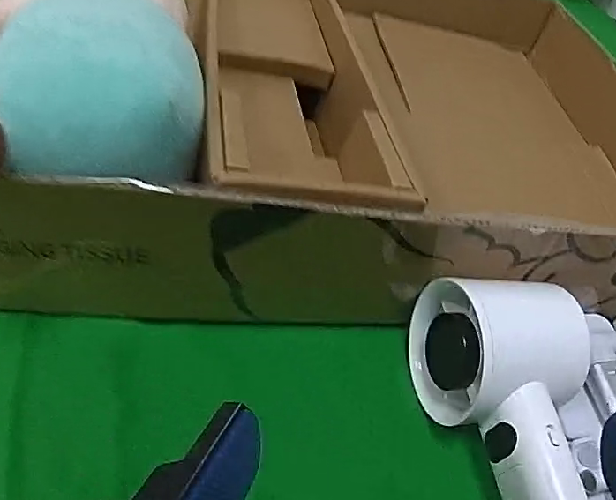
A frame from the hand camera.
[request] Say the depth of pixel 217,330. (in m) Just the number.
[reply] 0.219
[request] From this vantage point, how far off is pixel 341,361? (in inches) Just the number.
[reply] 8.8
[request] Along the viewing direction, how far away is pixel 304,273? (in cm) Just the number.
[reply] 20.2
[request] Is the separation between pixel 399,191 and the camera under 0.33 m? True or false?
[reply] true
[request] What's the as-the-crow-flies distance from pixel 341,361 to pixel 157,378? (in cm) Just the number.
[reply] 7.6
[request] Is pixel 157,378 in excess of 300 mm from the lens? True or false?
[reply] false
